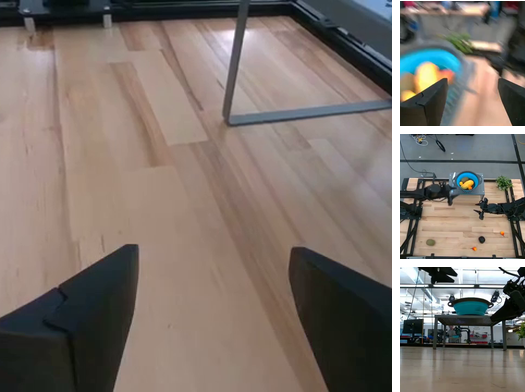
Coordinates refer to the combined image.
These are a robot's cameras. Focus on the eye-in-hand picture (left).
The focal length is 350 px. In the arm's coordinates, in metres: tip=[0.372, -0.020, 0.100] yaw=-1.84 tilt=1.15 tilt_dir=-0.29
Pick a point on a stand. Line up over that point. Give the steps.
Stand: pixel (311, 112)
Spot straight below the gripper: (195, 384)
Gap right in the picture ≈ 0.129 m
Gap up in the picture ≈ 0.276 m
Picture right, in the arm's axes = (cos(yaw), sin(yaw)) = (cos(-1.84), sin(-1.84)) = (-0.266, -0.964)
Picture up, in the arm's axes = (-sin(yaw), cos(yaw)) = (0.964, -0.266)
Move = gap right × picture right + gap up × picture up = 0.129 × (-0.266, -0.964) + 0.276 × (0.964, -0.266) = (0.232, -0.198) m
New position = tip + move = (0.372, -0.020) + (0.232, -0.198) = (0.604, -0.218) m
Distance to move = √(0.232² + (-0.198)²) = 0.305 m
Lined up to begin with (within 0.02 m)? 0.305 ≥ 0.02, so no
